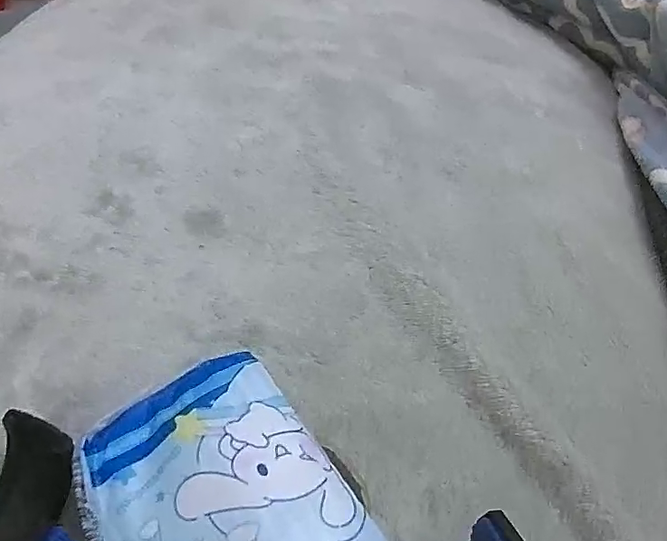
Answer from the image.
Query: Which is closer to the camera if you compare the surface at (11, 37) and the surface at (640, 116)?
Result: Of the surface at (11, 37) and the surface at (640, 116), the one in front from the camera's view is the surface at (11, 37).
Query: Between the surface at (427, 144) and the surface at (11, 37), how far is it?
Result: The estimated distance from the surface at (427, 144) to the surface at (11, 37) is 32.1 cm.
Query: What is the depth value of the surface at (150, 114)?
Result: The surface at (150, 114) has a depth from the camera of 28.2 cm.
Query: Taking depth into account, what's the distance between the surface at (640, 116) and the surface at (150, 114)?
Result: The direct distance between the surface at (640, 116) and the surface at (150, 114) works out to 45.5 cm.
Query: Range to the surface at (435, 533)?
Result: Measured from the camera, the surface at (435, 533) is 15.6 cm away.
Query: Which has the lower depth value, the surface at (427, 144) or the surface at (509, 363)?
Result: Looking at the surface at (427, 144) and the surface at (509, 363), what sits nearer the lens is the surface at (509, 363).
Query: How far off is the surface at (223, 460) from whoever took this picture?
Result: The surface at (223, 460) lies at roughly 11.7 cm from the camera.
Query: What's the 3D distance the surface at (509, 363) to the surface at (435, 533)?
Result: From the surface at (509, 363) to the surface at (435, 533) it is 8.4 cm.
